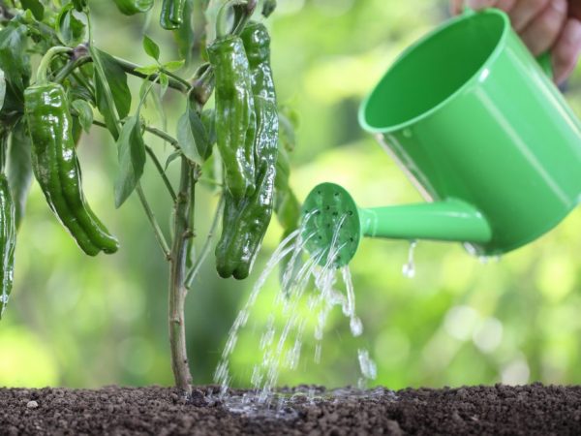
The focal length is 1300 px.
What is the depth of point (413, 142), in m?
0.65
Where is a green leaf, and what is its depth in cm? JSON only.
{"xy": [19, 168], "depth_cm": 63.3}
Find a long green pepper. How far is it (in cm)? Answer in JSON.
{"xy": [264, 151], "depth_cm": 57.7}
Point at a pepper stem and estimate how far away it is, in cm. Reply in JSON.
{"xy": [179, 279], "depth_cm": 61.0}
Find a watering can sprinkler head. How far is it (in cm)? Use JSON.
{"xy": [384, 222], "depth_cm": 61.7}
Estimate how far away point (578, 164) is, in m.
0.66
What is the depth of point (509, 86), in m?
0.65
